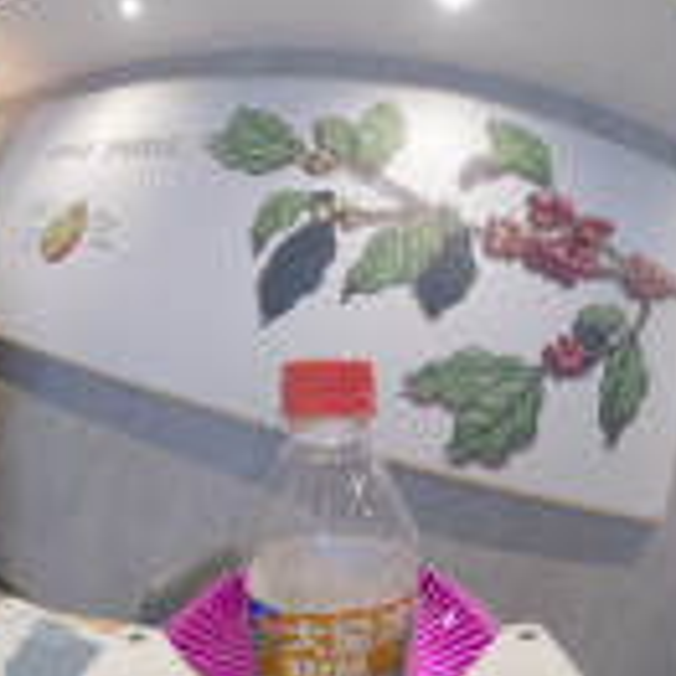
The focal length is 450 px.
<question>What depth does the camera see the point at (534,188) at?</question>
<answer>roughly 1.24m</answer>
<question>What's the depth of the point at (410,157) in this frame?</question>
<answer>roughly 1.31m</answer>
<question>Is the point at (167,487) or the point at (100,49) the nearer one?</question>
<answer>the point at (167,487)</answer>
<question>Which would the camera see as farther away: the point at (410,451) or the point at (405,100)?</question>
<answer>the point at (405,100)</answer>
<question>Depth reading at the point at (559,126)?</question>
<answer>roughly 1.28m</answer>
